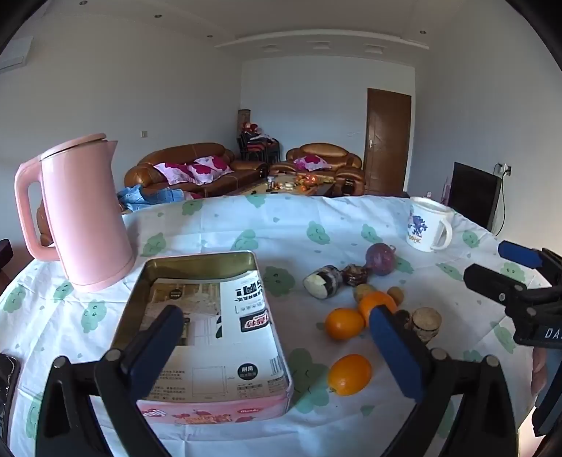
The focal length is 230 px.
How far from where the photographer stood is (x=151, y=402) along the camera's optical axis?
0.309ft

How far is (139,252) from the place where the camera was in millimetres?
358

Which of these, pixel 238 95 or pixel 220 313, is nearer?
pixel 220 313

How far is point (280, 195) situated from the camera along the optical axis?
1.561ft

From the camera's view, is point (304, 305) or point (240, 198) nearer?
point (304, 305)

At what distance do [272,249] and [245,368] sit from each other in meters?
0.23

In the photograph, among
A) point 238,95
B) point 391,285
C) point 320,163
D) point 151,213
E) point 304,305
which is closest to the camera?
point 304,305

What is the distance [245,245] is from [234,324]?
187mm

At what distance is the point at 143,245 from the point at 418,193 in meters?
4.04

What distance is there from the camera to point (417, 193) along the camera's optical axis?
3.41m

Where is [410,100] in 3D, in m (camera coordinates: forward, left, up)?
(3.254, -2.502, 2.510)

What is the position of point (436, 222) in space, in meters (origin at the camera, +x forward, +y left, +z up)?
(0.367, -0.309, 0.018)

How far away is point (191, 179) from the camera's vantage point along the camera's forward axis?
2.34m

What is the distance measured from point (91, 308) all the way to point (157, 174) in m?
2.38

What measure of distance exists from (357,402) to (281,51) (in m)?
4.87

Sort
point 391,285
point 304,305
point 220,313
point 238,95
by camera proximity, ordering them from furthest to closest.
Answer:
point 238,95
point 391,285
point 304,305
point 220,313

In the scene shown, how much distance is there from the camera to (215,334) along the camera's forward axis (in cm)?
21.1

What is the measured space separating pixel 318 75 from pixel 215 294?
4.64m

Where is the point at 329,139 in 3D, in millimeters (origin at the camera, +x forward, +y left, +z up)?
(4023, -945, 1727)

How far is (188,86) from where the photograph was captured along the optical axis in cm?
278.1

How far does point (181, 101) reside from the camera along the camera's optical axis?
2741 mm

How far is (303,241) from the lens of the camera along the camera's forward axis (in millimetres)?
416

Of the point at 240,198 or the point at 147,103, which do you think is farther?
the point at 147,103
